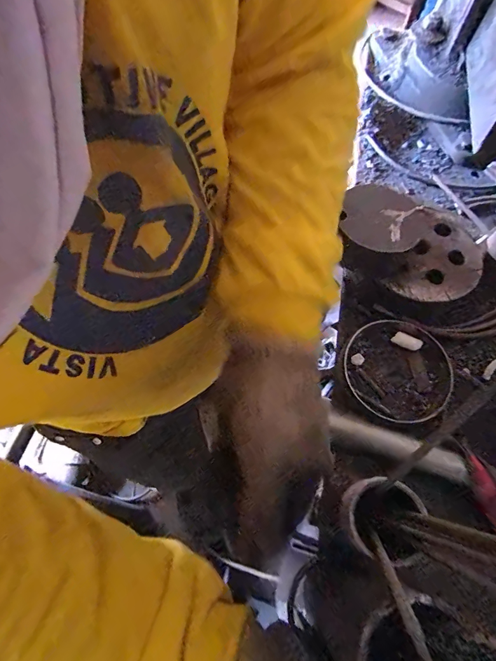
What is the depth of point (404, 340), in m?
0.326
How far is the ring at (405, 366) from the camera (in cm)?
30.9
